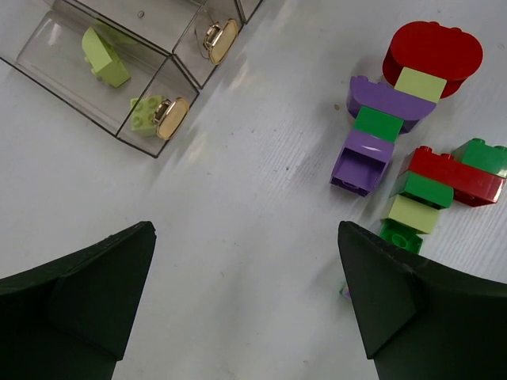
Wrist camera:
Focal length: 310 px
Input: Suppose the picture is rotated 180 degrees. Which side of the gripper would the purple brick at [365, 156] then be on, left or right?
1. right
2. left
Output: 2. left
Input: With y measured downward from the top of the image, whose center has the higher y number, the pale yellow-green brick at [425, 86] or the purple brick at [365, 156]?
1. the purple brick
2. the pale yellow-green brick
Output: 1. the purple brick
